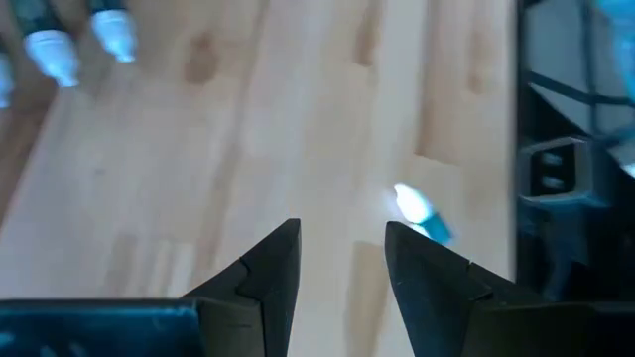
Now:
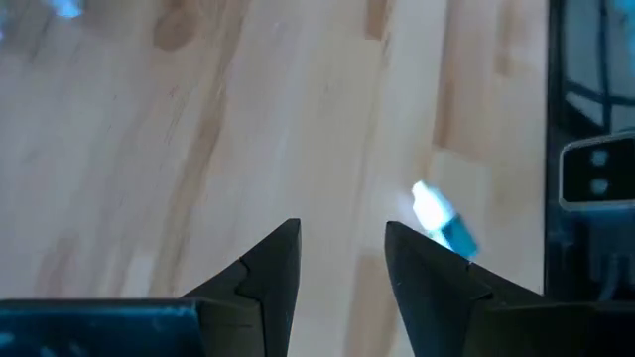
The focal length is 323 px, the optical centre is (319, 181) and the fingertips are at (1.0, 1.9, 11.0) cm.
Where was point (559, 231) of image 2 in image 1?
[524, 222]
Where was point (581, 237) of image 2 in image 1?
[542, 226]
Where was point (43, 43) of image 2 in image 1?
[104, 85]
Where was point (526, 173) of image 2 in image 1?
[493, 175]
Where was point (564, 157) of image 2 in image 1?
[525, 159]
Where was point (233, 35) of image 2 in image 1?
[249, 68]
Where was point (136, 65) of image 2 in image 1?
[174, 97]
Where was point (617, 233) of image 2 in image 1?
[568, 221]
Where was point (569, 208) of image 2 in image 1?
[531, 202]
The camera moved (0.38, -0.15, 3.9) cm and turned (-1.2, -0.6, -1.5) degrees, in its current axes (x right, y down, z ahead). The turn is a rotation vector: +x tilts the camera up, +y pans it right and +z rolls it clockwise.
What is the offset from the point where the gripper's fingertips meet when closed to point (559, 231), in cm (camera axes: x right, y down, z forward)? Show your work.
In image 1: (524, 222)
Lens distortion: small
With the camera's turn undone = (524, 222) rotated by (1.2, 0.6, 1.5) degrees = (527, 221)
Disparity in x = 527 − 559 = -32 px
Pixels from centre = 527 − 319 = 208 px
Depth = (focal length × move right − pixels from centre × move ahead) / disparity = (323 × 0.38 − 208 × 3.9) / (-32) = (122.74 − 811.2) / (-32) = -688.46 / (-32) = 21.5 cm
Right of the camera ≈ 16.2 cm
Down from the camera ≈ 3.4 cm
Offset = (right, down, depth) − fingertips = (16.2, 3.4, 21.5) − (1.0, 1.9, 11.0) = (15.2, 1.5, 10.5) cm
Is that point where the fingertips would close? no
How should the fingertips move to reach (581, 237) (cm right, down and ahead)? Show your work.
In image 1: (542, 226)
Lens distortion: small
With the camera's turn undone = (542, 226) rotated by (1.2, 0.6, 1.5) degrees = (545, 225)
Disparity in x = 545 − 581 = -36 px
Pixels from centre = 545 − 319 = 226 px
Depth = (focal length × move right − pixels from centre × move ahead) / disparity = (323 × 0.38 − 226 × 3.9) / (-36) = (122.74 − 881.4) / (-36) = -758.66 / (-36) = 21.1 cm
Right of the camera ≈ 17.4 cm
Down from the camera ≈ 3.7 cm
Offset = (right, down, depth) − fingertips = (17.4, 3.7, 21.1) − (1.0, 1.9, 11.0) = (16.4, 1.8, 10.1) cm
Is that point where the fingertips would close? no
